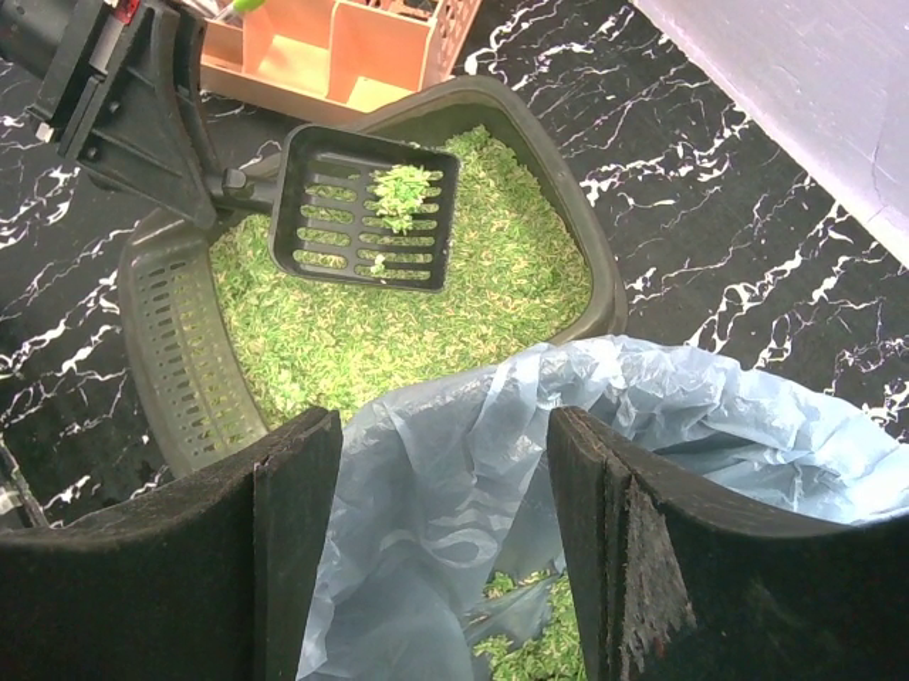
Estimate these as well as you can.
**Estimate the real-world distance between the pale blue bag liner near (443, 461) and the dark slotted scoop near (330, 234). Report lengths in cm.**
22.3

**need width of the dark slotted scoop near (330, 234)
Report lengths in cm.**
11.2

**Depth comparison between the dark slotted scoop near (330, 234) and the pale blue bag liner near (443, 461): which is farther?**
dark slotted scoop

